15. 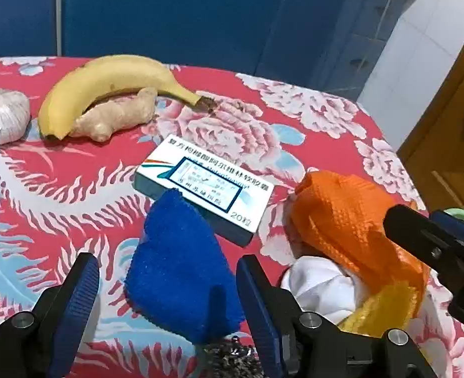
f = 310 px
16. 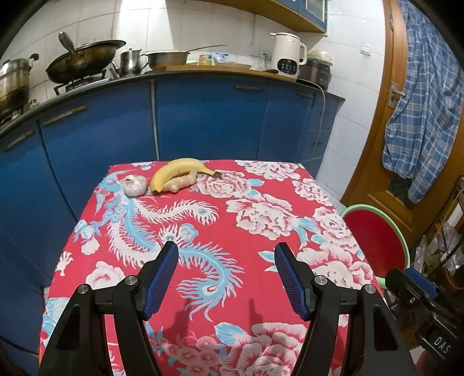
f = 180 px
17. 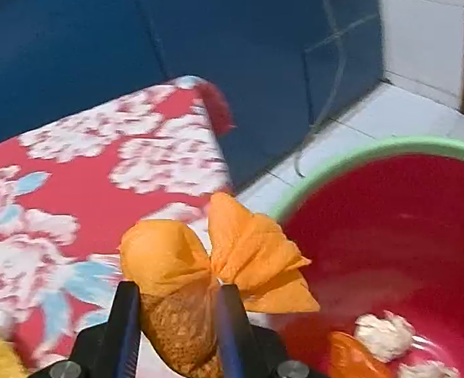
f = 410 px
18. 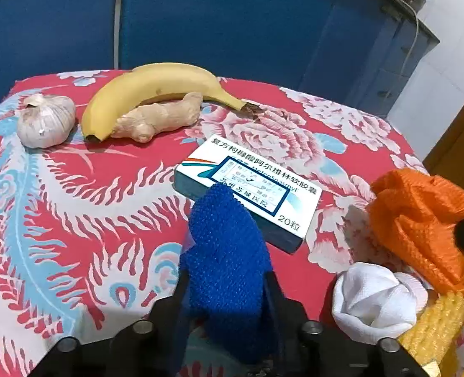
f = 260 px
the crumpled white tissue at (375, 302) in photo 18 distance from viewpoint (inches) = 4.0
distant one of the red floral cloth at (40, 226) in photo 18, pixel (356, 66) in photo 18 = pixel (356, 66) in photo 18
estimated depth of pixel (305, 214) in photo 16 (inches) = 13.4
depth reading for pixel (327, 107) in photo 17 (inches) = 45.0
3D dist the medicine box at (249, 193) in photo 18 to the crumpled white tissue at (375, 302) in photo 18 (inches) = 3.7
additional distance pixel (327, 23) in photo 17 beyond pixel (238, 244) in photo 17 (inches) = 33.6
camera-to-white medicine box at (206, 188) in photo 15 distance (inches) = 8.1
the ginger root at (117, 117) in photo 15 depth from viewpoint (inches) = 9.0
